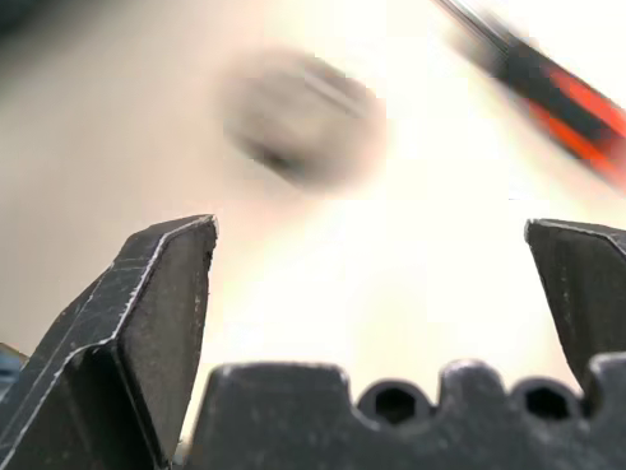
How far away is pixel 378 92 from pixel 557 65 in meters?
0.084

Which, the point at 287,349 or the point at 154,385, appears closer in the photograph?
the point at 154,385

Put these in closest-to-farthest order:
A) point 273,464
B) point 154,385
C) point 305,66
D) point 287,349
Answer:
point 273,464, point 154,385, point 287,349, point 305,66

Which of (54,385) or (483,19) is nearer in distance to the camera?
(54,385)

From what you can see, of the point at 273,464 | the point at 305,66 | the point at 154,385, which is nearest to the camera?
the point at 273,464

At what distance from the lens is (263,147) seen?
0.710 ft

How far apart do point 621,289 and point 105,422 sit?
7.2 cm

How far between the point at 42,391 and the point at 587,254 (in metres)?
0.079

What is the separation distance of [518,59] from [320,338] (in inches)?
6.11

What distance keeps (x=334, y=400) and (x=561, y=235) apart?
2.30 inches

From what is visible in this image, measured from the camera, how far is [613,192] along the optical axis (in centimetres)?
21.5

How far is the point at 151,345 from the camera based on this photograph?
0.069 meters

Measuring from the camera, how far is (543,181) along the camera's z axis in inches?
8.50

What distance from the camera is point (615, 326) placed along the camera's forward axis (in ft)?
0.242

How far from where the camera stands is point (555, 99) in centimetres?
22.0

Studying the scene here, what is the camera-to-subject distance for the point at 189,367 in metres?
0.083

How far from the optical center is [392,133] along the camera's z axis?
0.221 meters

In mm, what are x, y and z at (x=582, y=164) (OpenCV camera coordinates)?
(120, -31, 220)

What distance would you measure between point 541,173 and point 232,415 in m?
0.203

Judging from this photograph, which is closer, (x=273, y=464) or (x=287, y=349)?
(x=273, y=464)

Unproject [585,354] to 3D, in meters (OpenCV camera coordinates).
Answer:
(0.046, 0.020, 0.083)

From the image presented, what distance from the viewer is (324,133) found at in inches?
8.61

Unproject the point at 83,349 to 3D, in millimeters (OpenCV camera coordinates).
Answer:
(-26, 13, 60)
